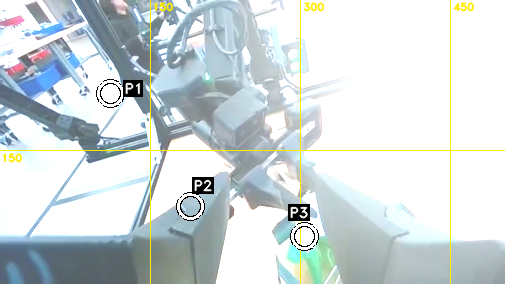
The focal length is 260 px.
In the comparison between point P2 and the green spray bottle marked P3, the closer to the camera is point P2.
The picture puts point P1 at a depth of 4.201 m.
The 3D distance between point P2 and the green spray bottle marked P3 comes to 0.210 m.
